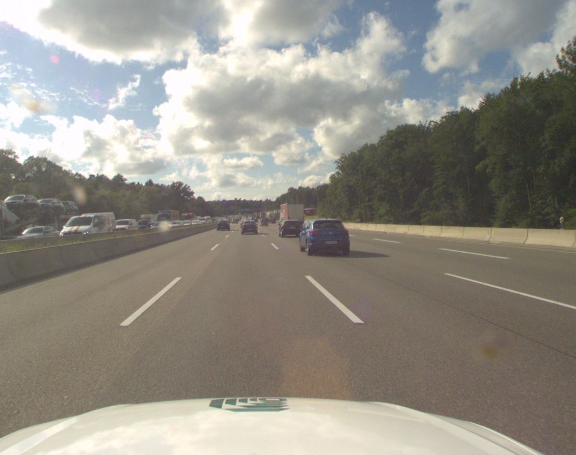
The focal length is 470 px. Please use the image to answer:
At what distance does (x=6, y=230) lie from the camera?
30358mm

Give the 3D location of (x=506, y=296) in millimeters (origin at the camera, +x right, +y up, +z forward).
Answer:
(4024, -1283, 9433)

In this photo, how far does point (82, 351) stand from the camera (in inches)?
213

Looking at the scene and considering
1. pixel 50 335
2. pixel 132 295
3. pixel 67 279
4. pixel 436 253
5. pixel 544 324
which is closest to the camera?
pixel 50 335

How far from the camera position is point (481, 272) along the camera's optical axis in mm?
13354

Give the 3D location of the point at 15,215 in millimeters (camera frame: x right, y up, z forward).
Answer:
(-19949, 827, 32471)

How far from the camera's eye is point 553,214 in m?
72.8

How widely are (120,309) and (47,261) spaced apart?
24.7ft

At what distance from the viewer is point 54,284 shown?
37.8ft

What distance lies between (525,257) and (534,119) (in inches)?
2427

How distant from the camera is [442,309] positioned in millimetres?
8093

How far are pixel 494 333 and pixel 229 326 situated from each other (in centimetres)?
349

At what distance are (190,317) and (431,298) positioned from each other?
453 cm

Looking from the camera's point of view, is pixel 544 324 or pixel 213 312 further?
pixel 213 312

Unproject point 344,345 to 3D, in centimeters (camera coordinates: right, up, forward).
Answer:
(62, -139, 576)

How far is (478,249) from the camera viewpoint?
22.0 meters

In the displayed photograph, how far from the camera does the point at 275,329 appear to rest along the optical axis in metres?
6.61

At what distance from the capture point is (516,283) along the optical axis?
36.8 ft

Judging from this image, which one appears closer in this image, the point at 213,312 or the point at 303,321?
the point at 303,321

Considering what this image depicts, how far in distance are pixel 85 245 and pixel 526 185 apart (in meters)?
78.7

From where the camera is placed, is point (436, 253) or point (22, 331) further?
point (436, 253)

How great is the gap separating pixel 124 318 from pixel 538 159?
84005mm

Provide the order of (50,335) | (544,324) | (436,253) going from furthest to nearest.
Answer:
1. (436,253)
2. (544,324)
3. (50,335)
